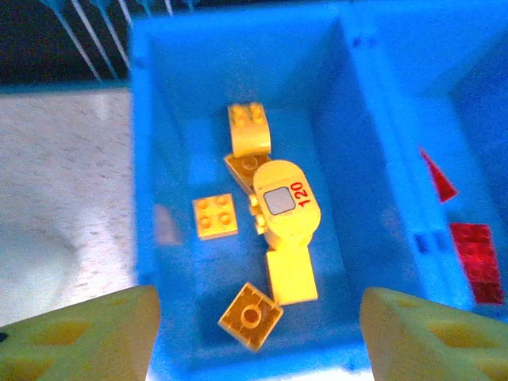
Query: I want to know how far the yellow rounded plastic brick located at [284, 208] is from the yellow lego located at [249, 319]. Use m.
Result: roughly 0.079 meters
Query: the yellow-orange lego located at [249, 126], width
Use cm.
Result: roughly 3.3 centimeters
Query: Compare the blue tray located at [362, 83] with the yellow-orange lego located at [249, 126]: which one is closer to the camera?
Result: the blue tray
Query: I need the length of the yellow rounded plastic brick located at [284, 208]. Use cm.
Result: roughly 6.3 centimeters
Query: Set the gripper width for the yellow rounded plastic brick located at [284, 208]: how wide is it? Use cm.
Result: roughly 4.5 centimeters
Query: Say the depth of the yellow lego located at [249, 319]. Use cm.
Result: roughly 20.9 centimeters
